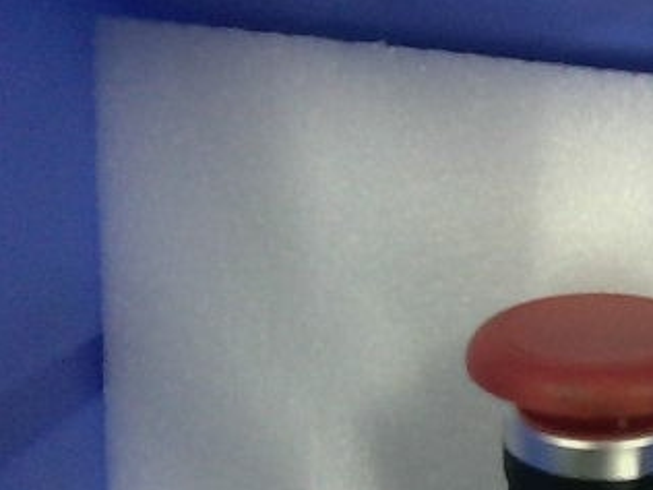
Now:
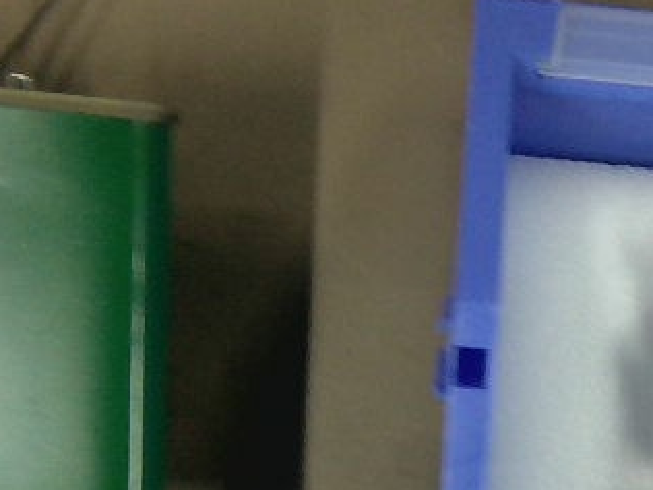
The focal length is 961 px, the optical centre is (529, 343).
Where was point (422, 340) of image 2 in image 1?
hidden
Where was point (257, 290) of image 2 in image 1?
out of view
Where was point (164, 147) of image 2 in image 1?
out of view
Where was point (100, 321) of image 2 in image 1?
out of view
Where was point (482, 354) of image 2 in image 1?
out of view
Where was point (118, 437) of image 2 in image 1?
out of view
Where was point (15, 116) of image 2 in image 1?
out of view
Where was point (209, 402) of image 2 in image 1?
out of view
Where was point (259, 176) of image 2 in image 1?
out of view
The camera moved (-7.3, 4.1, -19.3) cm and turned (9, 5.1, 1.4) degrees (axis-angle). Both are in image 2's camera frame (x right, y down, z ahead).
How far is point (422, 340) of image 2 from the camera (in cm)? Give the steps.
Same point in image 1: hidden, so can't triangulate
Depth by eye ~ 38.0 cm
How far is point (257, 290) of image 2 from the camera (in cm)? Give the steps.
Same point in image 1: out of view, so can't triangulate
Depth by eye ~ 37.2 cm
